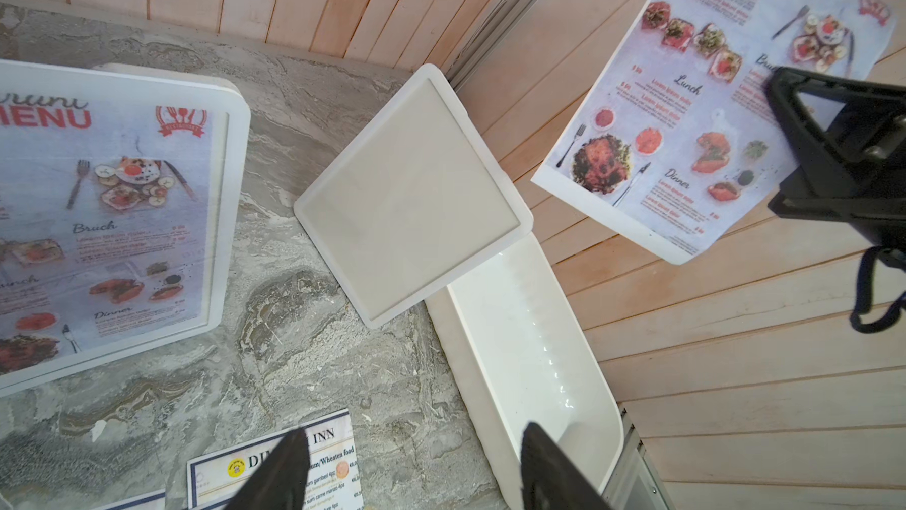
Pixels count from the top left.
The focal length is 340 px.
### Along the approach axis only, how far from the fingertips to the white menu holder at column 414, row 207?
A: 1904 mm B: 241 mm C: 481 mm D: 957 mm
B

### Follow the gripper's pointing line: does it get within 12 mm of the white menu holder at column 414, row 207?
A: Yes B: No
B

